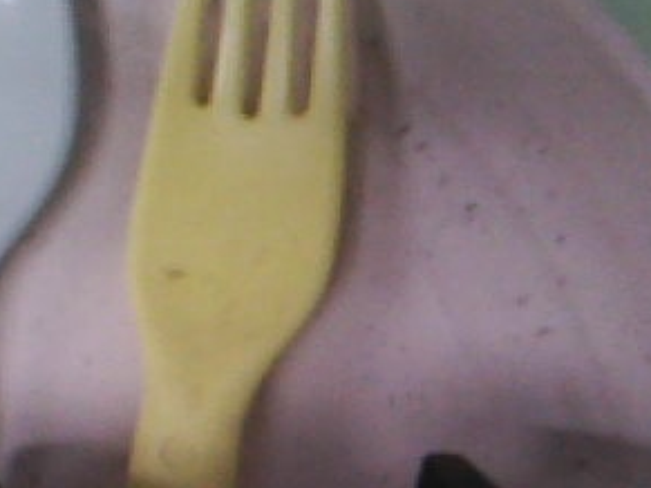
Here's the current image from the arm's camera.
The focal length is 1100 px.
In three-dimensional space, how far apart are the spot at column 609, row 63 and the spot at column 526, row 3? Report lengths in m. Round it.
0.01
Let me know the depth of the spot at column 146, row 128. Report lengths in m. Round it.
0.14
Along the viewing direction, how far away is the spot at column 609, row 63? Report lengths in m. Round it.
0.12
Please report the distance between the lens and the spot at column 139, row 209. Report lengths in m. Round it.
0.13
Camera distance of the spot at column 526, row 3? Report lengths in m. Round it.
0.12
